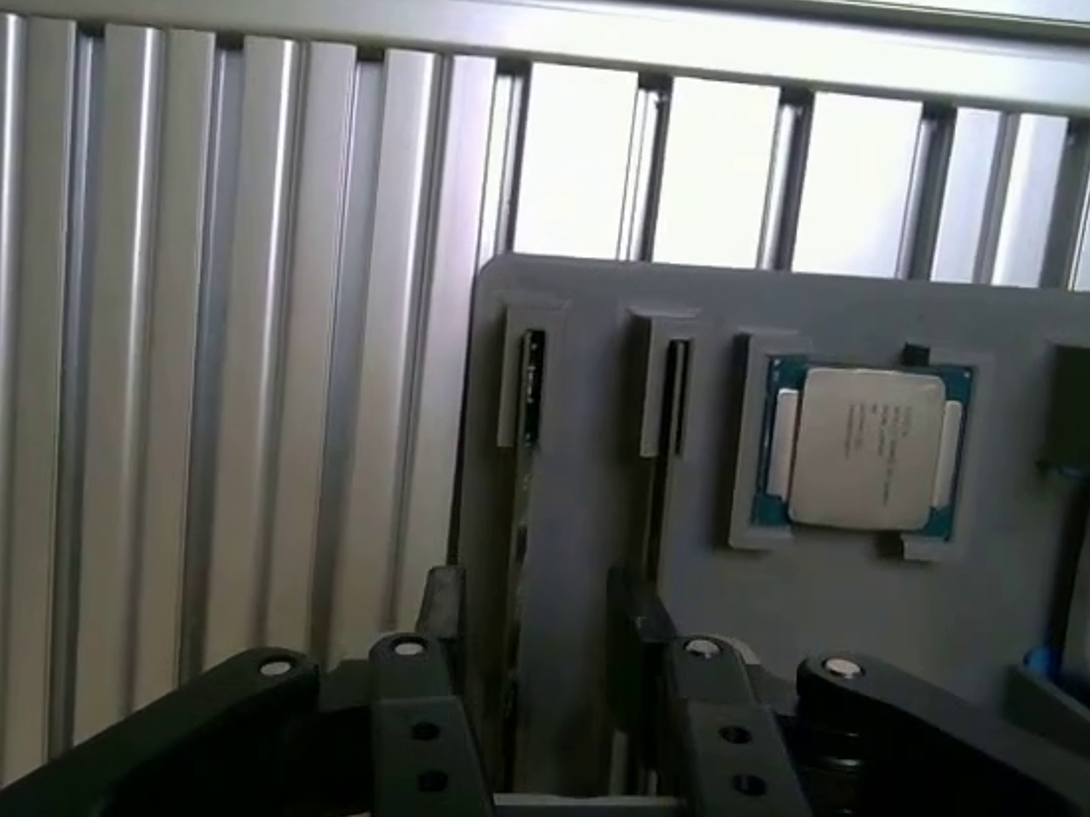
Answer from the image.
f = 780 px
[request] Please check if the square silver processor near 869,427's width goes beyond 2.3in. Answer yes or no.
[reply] No
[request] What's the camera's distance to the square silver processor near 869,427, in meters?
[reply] It's 0.203m away.
